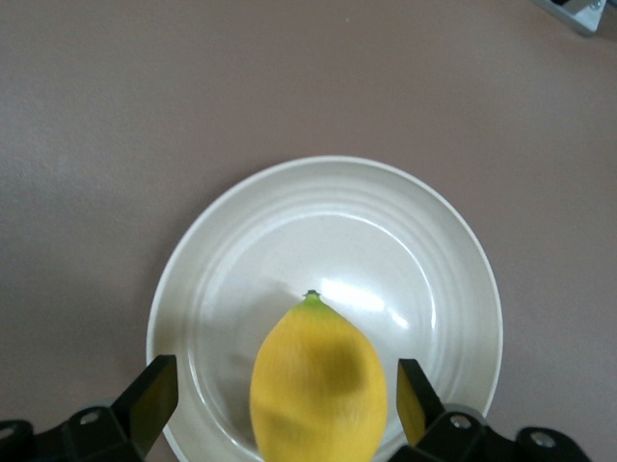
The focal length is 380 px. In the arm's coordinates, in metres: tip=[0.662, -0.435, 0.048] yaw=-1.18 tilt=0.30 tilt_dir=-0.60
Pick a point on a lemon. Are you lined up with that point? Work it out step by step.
Lemon: at (319, 384)
Spot straight below the gripper: (288, 376)
Error right in the image ≈ 0.011 m
Error up in the image ≈ -0.001 m
Image right, in the arm's axes = (cos(yaw), sin(yaw)) = (cos(-1.18), sin(-1.18)) = (0.381, -0.925)
Image up, in the arm's axes = (-sin(yaw), cos(yaw)) = (0.925, 0.381)
Move = error right × image right + error up × image up = 0.011 × (0.381, -0.925) + (-0.001) × (0.925, 0.381) = (0.003, -0.011) m
New position = tip + move = (0.662, -0.435) + (0.003, -0.011) = (0.665, -0.446) m
Length of the move = √(0.003² + (-0.011)²) = 0.011 m
Lined up (within 0.02 m)? 0.011 < 0.02, so yes
